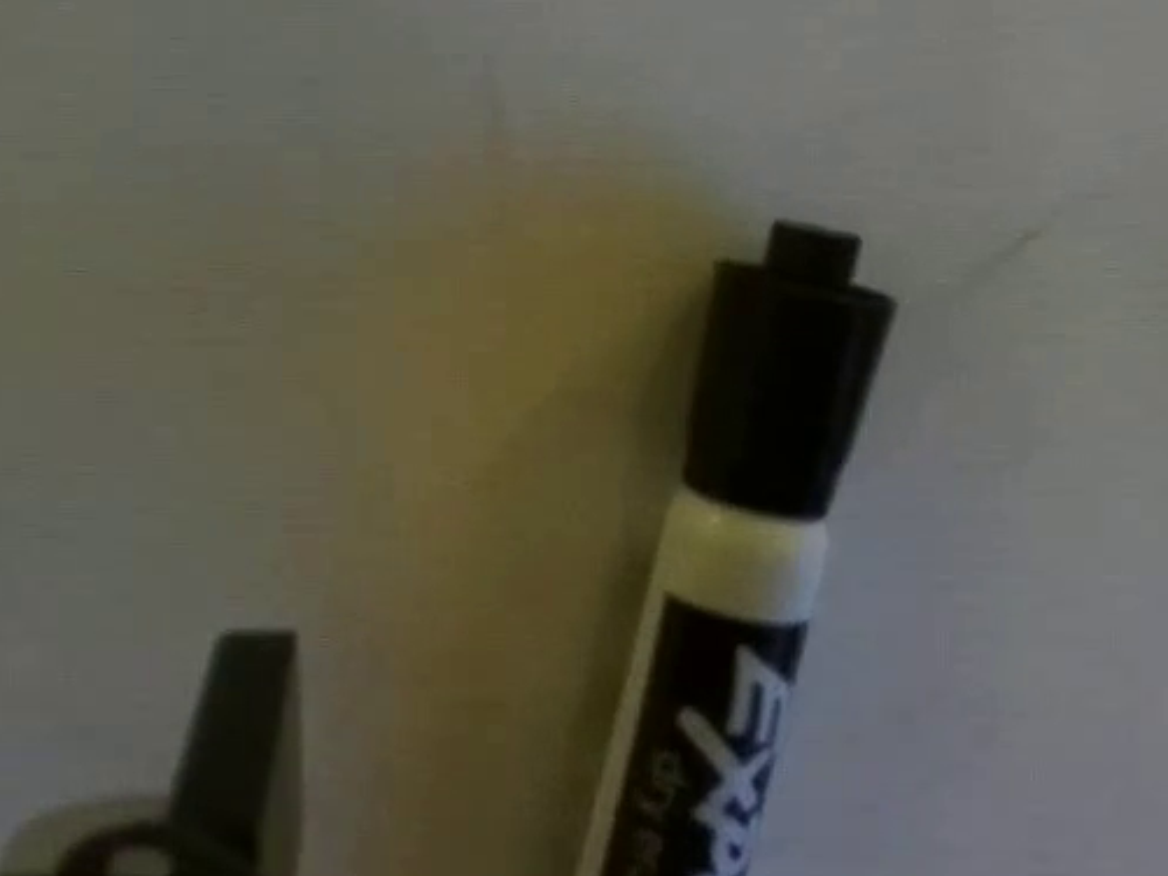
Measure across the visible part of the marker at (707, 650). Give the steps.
Actual size ≈ 1.7 cm
Endpoints: (637, 633), (793, 672)
Apparent size = √((793 − 637)² + (672 − 633)²) = 161 px
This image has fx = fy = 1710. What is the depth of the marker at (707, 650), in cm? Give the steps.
Depth = focal length × actual size / apparent size = 1710 × 1.7 / 161 = 18.1 cm
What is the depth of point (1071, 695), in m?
0.202
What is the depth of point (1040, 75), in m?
0.180
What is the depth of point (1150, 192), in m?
0.186
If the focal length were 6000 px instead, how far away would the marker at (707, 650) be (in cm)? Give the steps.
Depth = focal length × actual size / apparent size = 6000 × 1.7 / 161 = 63.4 cm
